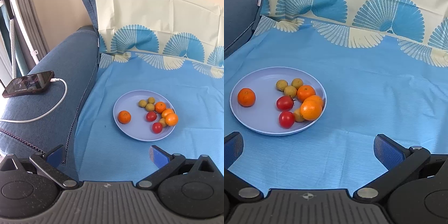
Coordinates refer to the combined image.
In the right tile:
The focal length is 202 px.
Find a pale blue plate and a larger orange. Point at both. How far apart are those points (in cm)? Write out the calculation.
Pale blue plate: at (260, 122), depth ≈ 36.8 cm
Larger orange: at (311, 109), depth ≈ 34.9 cm
Offset in the image plane ≈ 9.9 cm
Depth offset = 36.8 - 34.9 = 1.9 cm
Distance = √(offset in the image plane² + depth offset²) = √(9.9² + 1.9²) = 10.1 cm
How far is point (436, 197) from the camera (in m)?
0.048
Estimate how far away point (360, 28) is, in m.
0.677
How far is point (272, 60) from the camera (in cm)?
52.7
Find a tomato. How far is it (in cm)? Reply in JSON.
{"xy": [287, 119], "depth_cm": 35.4}
